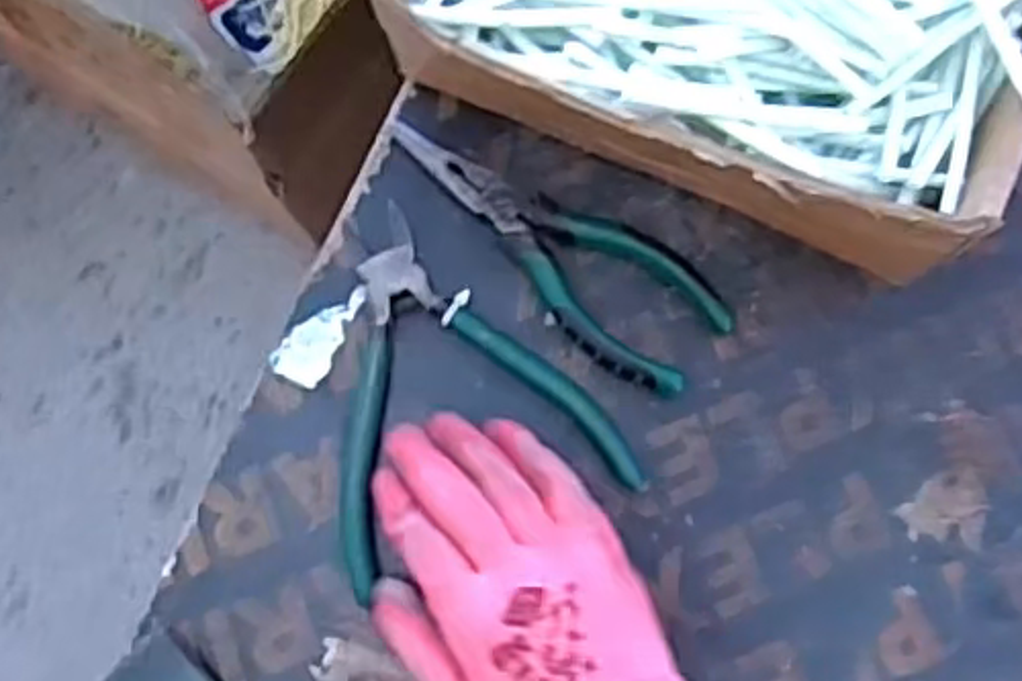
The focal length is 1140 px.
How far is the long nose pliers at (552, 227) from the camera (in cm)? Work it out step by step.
Edges: (392, 133), (685, 377)
Physical size parallel to the image plane ≈ 15.6 cm
Size in the image = √((685 − 392)² + (377 − 133)²) = 381 px
Distance = focal length × physical size / size in the image = 1140 × 15.6 / 381 = 46.7 cm
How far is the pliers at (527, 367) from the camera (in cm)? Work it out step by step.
Edges: (370, 257), (370, 602)
Physical size parallel to the image plane ≈ 13.8 cm
Size in the image = 602 − 257 = 345 px
Distance = focal length × physical size / size in the image = 1140 × 13.8 / 345 = 45.6 cm
